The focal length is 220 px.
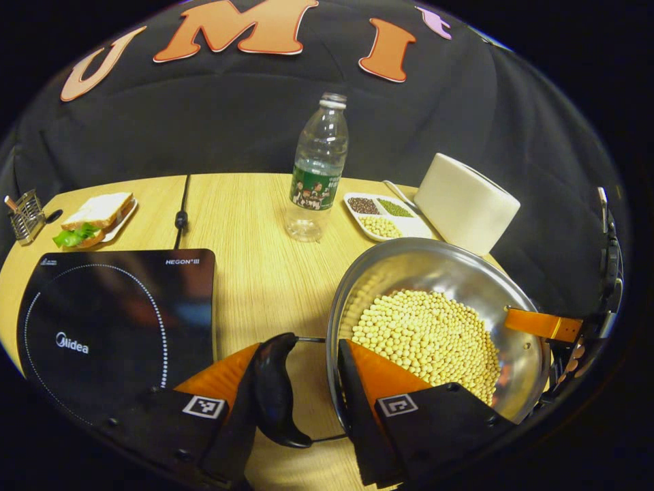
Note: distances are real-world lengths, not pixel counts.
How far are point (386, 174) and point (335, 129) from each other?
18.68 inches

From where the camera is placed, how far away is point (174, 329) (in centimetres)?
11.9

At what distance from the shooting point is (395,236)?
293 millimetres

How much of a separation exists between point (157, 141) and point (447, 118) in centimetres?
81.5

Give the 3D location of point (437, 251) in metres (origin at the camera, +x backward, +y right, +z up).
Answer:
(-0.200, 0.111, -0.006)

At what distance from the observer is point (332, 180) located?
21.1 centimetres

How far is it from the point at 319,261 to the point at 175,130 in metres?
0.46

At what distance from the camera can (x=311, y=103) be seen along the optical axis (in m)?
0.40

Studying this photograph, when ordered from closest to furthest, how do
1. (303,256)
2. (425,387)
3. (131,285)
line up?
(425,387)
(131,285)
(303,256)

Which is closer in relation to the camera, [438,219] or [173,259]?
[173,259]

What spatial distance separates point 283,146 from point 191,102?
253 millimetres

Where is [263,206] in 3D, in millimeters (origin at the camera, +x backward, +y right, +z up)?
(-315, -95, 67)

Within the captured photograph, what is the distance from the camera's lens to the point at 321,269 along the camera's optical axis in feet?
0.78

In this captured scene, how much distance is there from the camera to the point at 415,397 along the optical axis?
0.06 m

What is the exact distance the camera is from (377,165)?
574 mm

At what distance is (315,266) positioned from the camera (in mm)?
239

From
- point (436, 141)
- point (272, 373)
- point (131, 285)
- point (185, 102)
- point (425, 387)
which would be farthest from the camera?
point (436, 141)

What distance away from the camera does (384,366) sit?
0.10 meters

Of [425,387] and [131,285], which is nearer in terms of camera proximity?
[425,387]

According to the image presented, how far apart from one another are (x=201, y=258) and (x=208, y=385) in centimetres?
13.9

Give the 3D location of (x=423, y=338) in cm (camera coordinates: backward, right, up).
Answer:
(-16.2, 8.7, -9.0)

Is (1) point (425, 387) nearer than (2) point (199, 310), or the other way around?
(1) point (425, 387)

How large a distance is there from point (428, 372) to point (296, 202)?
0.23 metres
